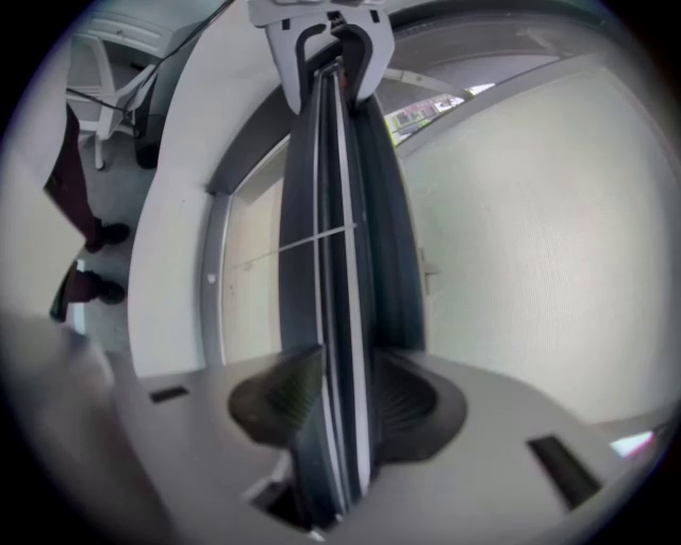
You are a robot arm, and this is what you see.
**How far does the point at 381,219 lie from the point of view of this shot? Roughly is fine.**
0.12 m

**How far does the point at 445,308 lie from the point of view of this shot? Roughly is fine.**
0.34 m

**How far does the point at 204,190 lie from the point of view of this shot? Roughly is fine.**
0.56 m

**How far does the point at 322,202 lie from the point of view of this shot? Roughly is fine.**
0.14 m

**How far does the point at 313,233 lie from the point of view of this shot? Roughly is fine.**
0.14 m

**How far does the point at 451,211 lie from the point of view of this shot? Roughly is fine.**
0.34 m

